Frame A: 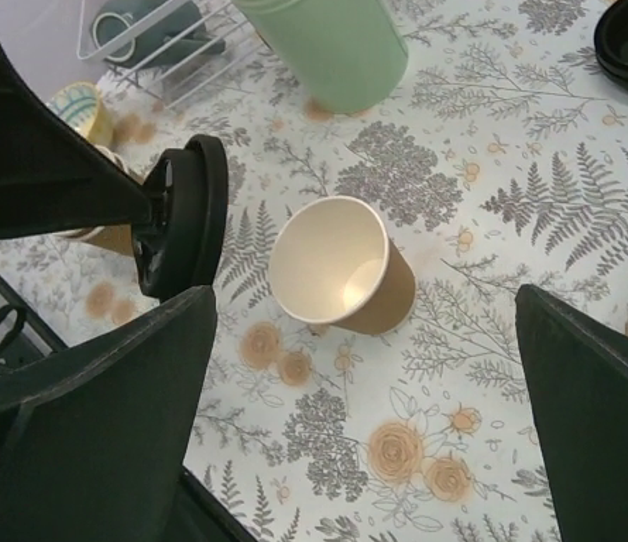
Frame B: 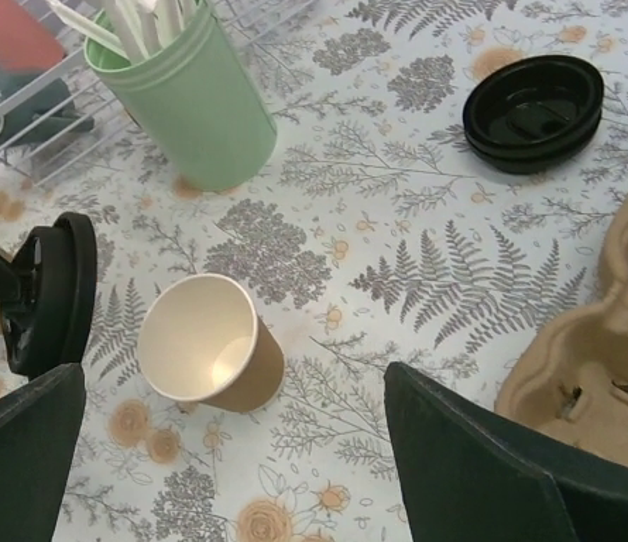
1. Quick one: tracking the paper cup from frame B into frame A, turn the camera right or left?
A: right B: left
A
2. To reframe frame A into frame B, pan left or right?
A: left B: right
B
